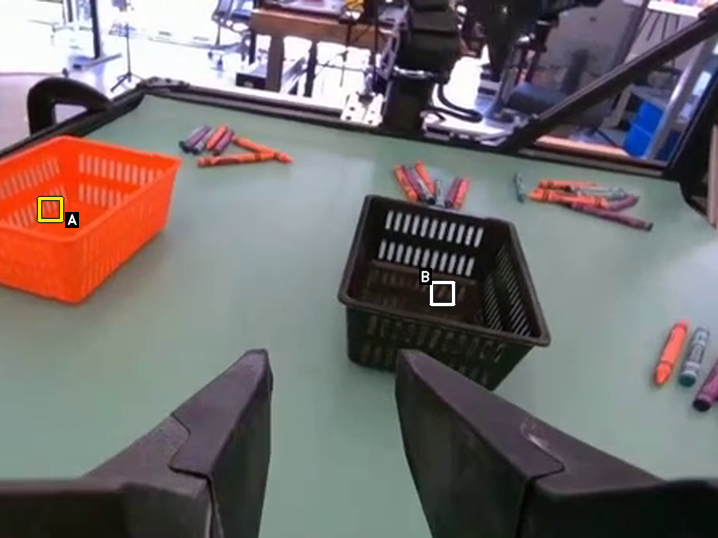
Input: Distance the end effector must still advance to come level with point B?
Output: 11.8 inches
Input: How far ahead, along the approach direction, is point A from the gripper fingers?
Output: 13.7 inches
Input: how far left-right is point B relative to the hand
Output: Right by 4.5 inches
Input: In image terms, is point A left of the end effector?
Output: Yes
